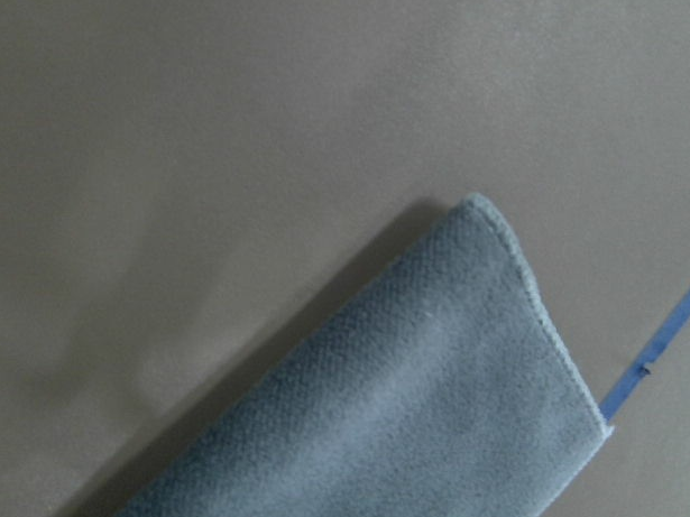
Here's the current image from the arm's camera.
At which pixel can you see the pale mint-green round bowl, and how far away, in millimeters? I can't see the pale mint-green round bowl here.
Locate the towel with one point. x=430, y=425
